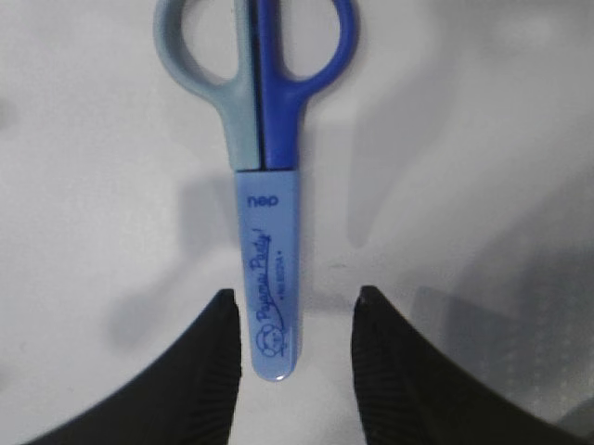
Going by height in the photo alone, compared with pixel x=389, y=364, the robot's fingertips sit higher.
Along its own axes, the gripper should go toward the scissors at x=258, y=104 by 10 mm to the left and 46 mm up.
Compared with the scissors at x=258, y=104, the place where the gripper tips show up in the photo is lower.
